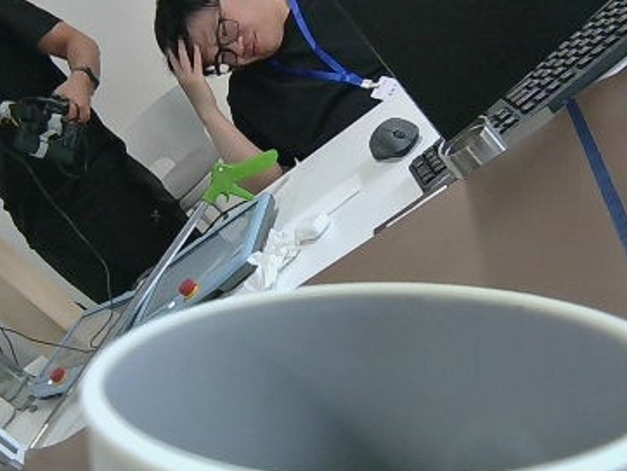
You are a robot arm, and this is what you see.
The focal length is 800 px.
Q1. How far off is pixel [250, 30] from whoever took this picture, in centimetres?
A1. ~165.6 centimetres

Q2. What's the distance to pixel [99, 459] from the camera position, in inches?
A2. ~4.2 inches

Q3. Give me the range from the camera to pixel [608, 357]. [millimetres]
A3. ~133 millimetres

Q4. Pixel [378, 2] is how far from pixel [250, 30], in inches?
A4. ~39.4 inches

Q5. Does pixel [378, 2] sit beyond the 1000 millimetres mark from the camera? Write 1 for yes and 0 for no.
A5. 0

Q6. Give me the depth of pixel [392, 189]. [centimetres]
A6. ~113.4 centimetres

